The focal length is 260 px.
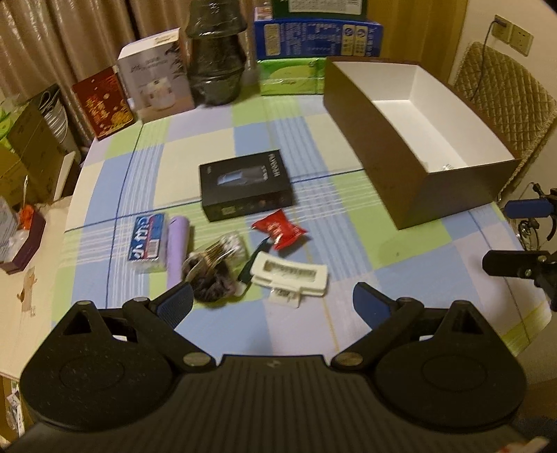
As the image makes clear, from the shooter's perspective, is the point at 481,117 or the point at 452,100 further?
the point at 452,100

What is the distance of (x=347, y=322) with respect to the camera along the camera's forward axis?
0.280 m

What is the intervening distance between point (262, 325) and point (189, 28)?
53.4 centimetres

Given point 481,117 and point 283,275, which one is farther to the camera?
point 481,117

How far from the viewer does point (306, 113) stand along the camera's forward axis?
1.698ft

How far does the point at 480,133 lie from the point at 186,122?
1.997 ft

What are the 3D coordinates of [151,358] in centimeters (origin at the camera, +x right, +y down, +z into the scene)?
(-3.1, 3.5, 5.4)

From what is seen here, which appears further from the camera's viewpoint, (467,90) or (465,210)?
(467,90)

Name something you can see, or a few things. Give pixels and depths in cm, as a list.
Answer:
- black box [245, 185]: 35.3 cm
- dark wrapped jar [216, 59]: 45.1 cm
- white plastic clip [291, 275]: 29.5 cm
- dark crumpled bag [212, 268]: 28.5 cm
- purple tube [178, 251]: 32.0 cm
- blue pack [148, 240]: 32.4 cm

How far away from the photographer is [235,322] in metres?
0.287

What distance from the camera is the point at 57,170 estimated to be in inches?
38.02

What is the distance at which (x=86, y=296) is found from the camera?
305 mm

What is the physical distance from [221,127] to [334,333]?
43.2cm

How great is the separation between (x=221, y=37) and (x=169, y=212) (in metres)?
0.363

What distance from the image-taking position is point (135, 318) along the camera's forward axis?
7.3 cm

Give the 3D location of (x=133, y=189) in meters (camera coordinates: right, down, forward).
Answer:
(-0.253, -0.060, 0.419)

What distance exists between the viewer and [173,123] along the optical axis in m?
0.523

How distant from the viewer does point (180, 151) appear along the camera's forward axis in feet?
1.529
